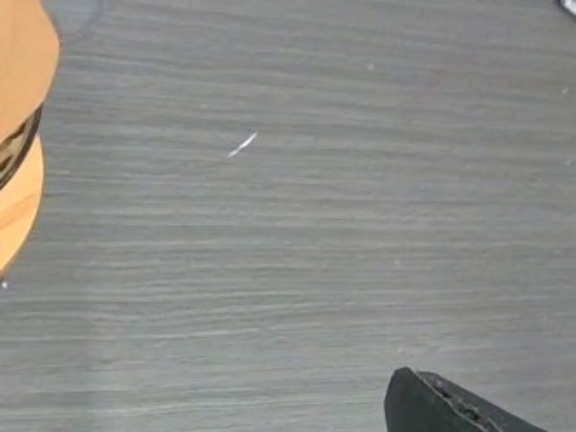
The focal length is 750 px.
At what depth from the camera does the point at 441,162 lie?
1.627 ft

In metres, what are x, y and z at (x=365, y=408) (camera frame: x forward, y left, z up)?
(0.406, -0.041, -0.105)

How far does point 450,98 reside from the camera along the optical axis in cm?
52.0

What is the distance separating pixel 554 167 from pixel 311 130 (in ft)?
0.584

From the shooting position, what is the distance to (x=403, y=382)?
143 millimetres

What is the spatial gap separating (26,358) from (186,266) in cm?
9.7

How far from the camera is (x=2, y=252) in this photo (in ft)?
0.835

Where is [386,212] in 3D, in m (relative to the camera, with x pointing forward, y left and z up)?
(0.463, -0.057, 0.001)

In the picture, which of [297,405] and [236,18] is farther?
[236,18]

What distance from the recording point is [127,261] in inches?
15.15

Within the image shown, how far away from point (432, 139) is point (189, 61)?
0.536 ft

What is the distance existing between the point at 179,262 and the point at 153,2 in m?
0.165

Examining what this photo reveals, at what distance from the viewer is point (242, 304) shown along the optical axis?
0.401m

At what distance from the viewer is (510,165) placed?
1.700ft

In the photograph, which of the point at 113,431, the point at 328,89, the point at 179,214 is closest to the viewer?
the point at 113,431

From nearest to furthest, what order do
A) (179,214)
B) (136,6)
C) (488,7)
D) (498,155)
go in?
(179,214)
(136,6)
(498,155)
(488,7)

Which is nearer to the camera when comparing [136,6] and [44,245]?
[44,245]

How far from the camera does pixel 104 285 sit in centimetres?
37.5

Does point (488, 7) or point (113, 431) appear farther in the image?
point (488, 7)

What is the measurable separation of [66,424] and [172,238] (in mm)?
114

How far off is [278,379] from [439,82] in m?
0.239

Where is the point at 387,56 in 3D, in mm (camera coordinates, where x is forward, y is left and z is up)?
(513, -62, 102)

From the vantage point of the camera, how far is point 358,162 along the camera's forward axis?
18.48 inches
